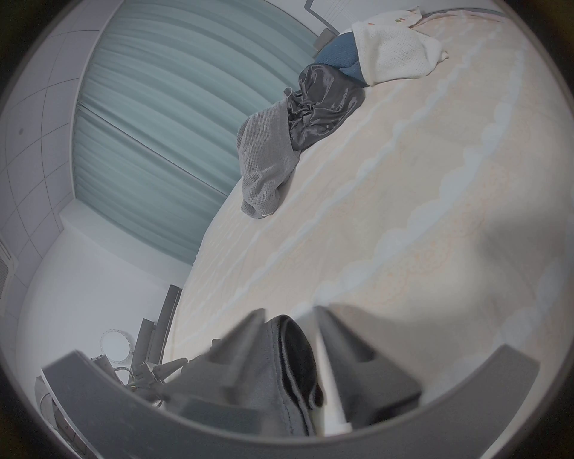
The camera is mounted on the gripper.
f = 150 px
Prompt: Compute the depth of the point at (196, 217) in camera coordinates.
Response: 174.3 centimeters.

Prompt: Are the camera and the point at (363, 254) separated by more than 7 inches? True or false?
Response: False.

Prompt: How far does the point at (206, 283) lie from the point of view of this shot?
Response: 41.5 centimeters.

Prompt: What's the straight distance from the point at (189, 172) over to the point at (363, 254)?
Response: 175.2 centimeters.

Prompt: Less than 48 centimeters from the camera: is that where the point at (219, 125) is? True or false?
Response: False.

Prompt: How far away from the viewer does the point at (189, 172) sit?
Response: 136.6 centimeters.

